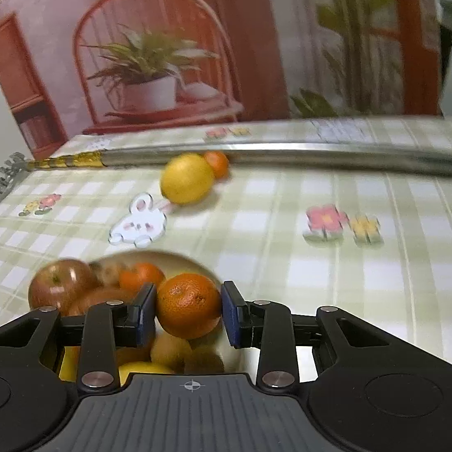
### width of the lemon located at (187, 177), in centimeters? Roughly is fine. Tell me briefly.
Edge to edge, the lemon located at (187, 177) spans 6 cm.

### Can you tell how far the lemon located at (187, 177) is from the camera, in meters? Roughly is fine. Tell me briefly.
The distance between the lens and the lemon located at (187, 177) is 0.34 m.

